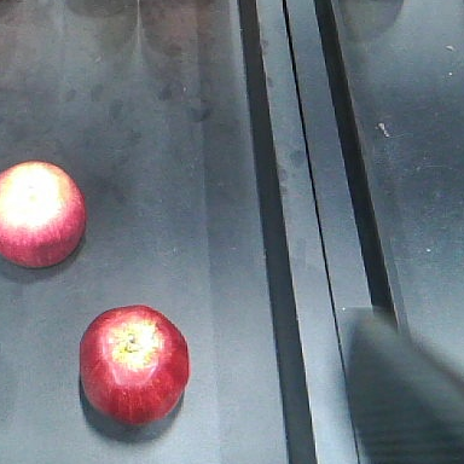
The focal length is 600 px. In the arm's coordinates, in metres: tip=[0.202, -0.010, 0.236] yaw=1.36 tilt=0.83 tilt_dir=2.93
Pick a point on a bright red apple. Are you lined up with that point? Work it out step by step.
Bright red apple: at (133, 351)
Going straight down, the gripper lands at: (151, 456)
Offset right in the picture ≈ -0.012 m
Offset up in the picture ≈ 0.057 m
Picture right, in the arm's axes = (cos(yaw), sin(yaw)) = (cos(1.36), sin(1.36)) = (0.209, 0.978)
Picture up, in the arm's axes = (-sin(yaw), cos(yaw)) = (-0.978, 0.209)
Move = offset right × picture right + offset up × picture up = -0.012 × (0.209, 0.978) + 0.057 × (-0.978, 0.209) = (-0.058, 0.000) m
New position = tip + move = (0.202, -0.010) + (-0.058, 0.000) = (0.144, -0.010) m
Distance to move = √((-0.058)² + 0.000²) = 0.058 m
Lined up (within 0.02 m)? 0.058 ≥ 0.02, so no
